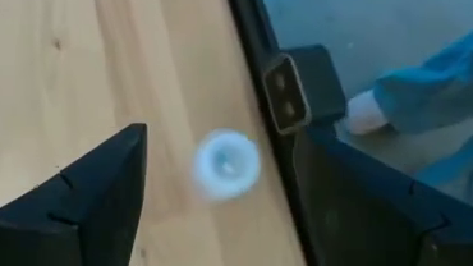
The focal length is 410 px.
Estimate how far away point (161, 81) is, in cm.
28.6
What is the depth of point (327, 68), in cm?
24.1
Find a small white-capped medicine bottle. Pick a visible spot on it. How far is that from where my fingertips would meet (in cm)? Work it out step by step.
Where the fingertips would meet: at (223, 146), depth ≈ 11.0 cm
Small white-capped medicine bottle: at (228, 164), depth ≈ 21.1 cm
Ahead = object depth − fingertip depth = 21.1 − 11.0 = 10.1 cm
Right of the fingertips ≈ 1.2 cm
Down from the fingertips ≈ 2.7 cm
Distance = √(ahead² + right² + down²) = √(10.1² + 1.2² + 2.7²) = 10.5 cm
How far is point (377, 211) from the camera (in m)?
0.066
